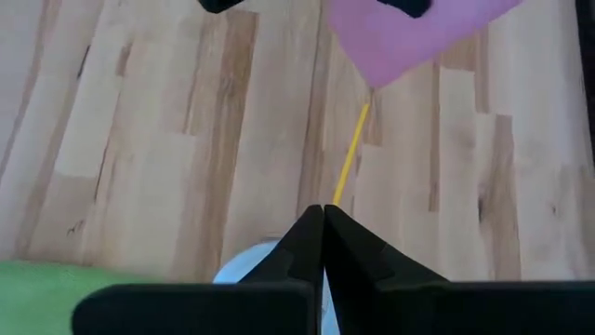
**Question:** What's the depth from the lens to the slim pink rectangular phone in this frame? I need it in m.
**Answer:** No slim pink rectangular phone in view.

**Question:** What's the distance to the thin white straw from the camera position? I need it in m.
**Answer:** Not in the image.

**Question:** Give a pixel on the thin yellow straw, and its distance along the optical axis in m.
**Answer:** (349, 155), 0.322 meters

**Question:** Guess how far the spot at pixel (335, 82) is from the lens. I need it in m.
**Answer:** 0.338

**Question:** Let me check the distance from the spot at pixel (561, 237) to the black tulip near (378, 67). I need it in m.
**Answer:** Black tulip not visible.

